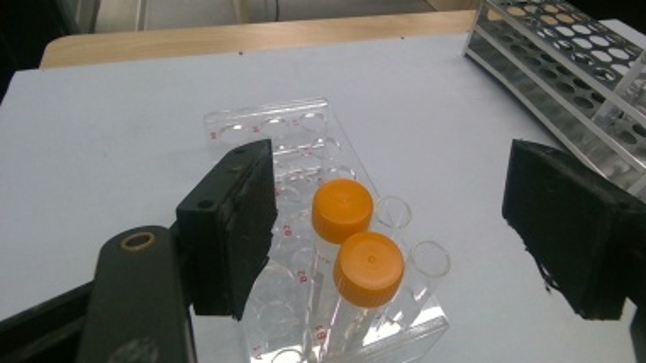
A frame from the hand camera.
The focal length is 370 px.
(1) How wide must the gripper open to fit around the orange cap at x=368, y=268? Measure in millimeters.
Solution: 20
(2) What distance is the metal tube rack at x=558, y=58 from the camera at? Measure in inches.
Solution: 13.0
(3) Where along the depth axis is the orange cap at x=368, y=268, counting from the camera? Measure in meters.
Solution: 0.108
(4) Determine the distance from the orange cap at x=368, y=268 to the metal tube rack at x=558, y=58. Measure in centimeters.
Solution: 31.2
